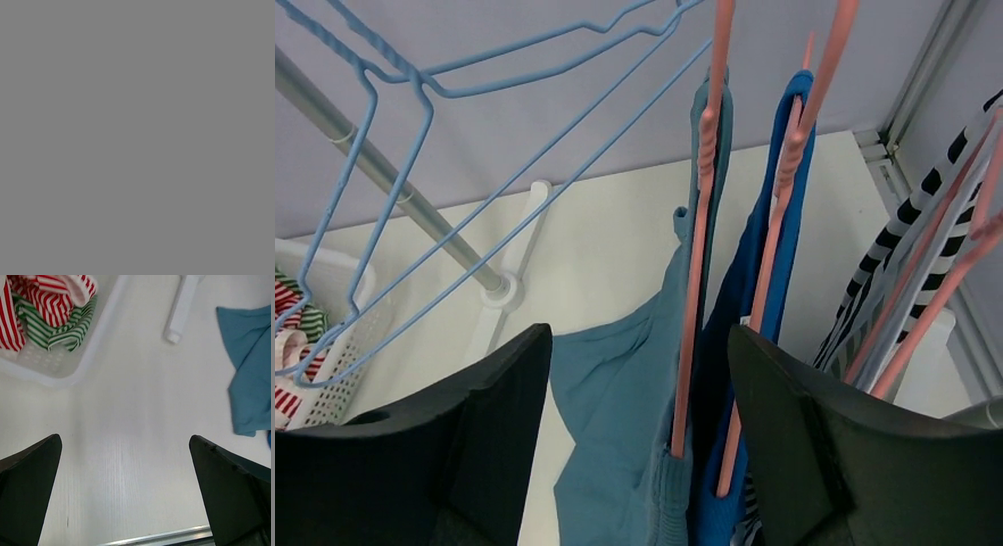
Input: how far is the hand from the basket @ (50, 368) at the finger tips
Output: 10.7 inches
